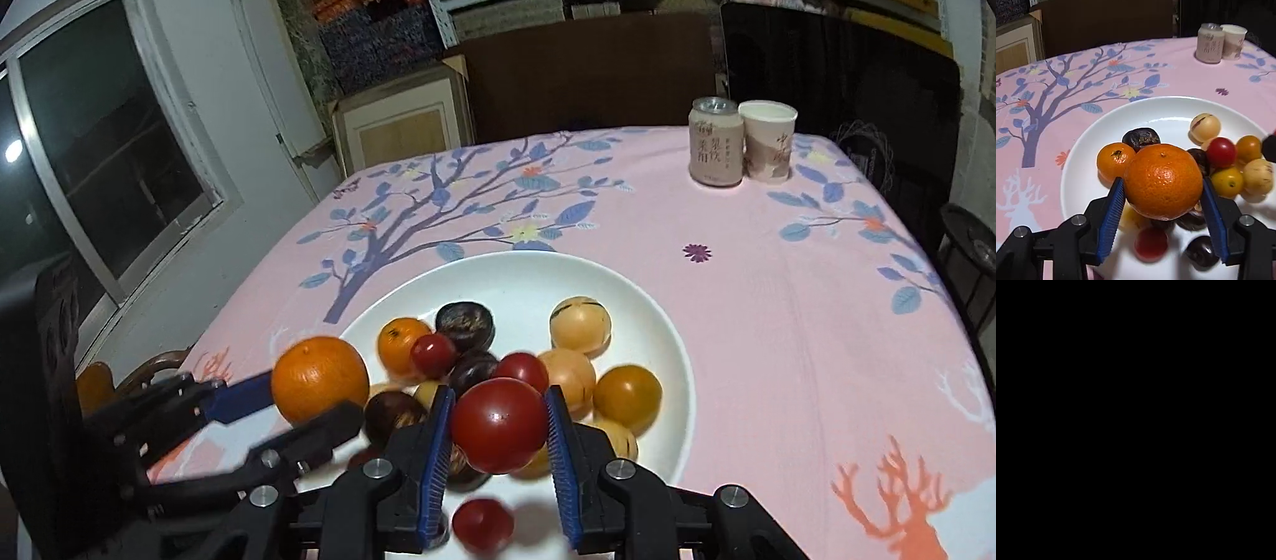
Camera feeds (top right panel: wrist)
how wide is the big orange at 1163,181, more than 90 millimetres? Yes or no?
no

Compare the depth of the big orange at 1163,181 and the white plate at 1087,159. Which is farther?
white plate

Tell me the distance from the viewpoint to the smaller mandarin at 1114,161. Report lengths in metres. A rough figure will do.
0.20

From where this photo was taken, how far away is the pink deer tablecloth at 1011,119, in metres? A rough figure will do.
0.30

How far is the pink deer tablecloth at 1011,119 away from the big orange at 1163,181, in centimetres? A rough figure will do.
35

